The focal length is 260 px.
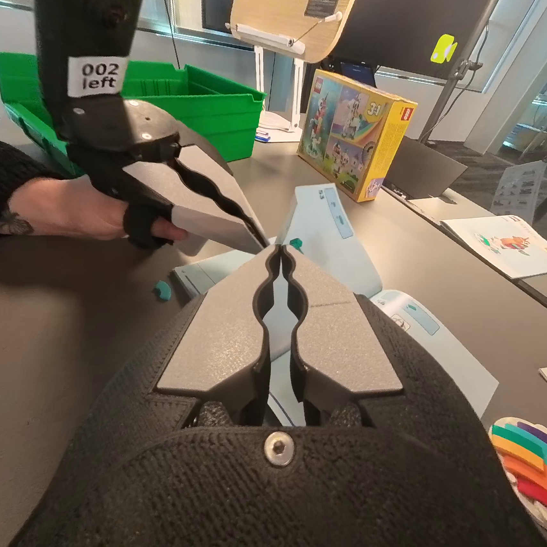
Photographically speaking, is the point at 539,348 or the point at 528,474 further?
the point at 539,348

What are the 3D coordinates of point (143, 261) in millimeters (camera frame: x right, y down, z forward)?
(-124, -13, 254)

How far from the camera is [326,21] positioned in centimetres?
41.3

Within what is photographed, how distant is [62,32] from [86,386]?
0.656ft

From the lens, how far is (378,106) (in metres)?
0.34

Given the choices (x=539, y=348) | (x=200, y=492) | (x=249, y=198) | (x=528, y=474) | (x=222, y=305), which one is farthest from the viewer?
(x=249, y=198)

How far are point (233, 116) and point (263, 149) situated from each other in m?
0.13

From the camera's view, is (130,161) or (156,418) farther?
(130,161)

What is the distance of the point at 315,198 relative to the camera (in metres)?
0.15

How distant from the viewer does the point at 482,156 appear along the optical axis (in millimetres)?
3912

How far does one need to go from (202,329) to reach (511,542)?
77 mm

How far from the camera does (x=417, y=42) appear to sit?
1.49m

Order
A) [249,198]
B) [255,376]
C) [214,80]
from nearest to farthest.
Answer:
[255,376] → [249,198] → [214,80]

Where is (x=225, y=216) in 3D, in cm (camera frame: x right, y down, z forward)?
(-3.1, -3.7, 16.9)

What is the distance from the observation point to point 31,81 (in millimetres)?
357

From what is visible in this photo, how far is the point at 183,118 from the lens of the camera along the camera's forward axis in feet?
1.12

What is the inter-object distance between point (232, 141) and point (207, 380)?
0.44 meters

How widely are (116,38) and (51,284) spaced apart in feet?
0.61

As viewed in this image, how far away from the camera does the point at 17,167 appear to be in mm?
228

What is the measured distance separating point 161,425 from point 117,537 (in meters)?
0.02

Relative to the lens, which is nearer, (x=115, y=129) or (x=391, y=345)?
(x=391, y=345)

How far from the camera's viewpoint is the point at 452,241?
36.5 cm

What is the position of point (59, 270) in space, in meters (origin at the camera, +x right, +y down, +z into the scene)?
(-0.184, -0.003, 0.231)
